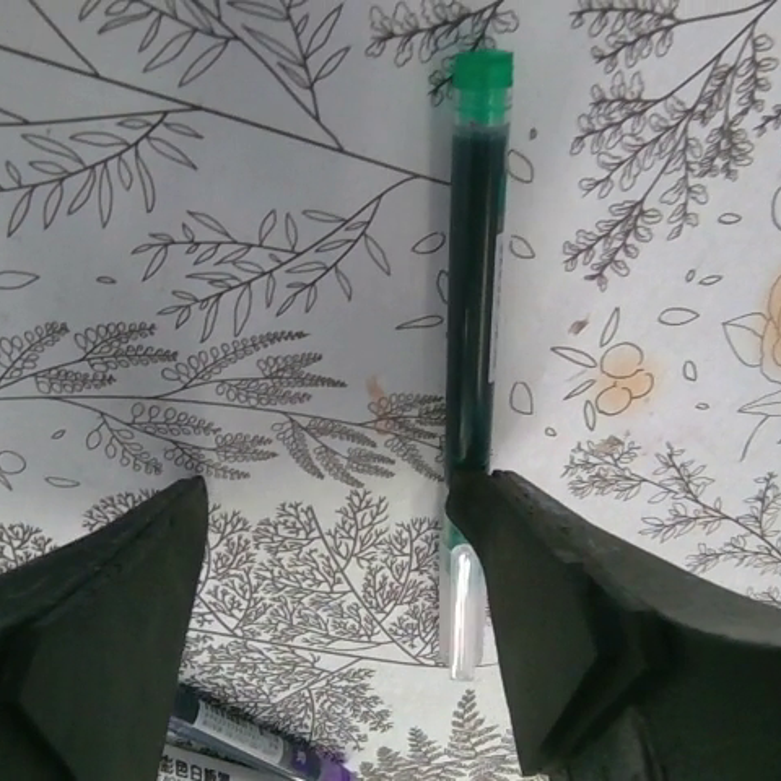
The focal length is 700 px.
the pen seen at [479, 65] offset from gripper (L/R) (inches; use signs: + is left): -0.9
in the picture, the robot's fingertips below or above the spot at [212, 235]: below
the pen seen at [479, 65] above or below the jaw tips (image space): above
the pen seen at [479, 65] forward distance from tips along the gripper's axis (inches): 1.2
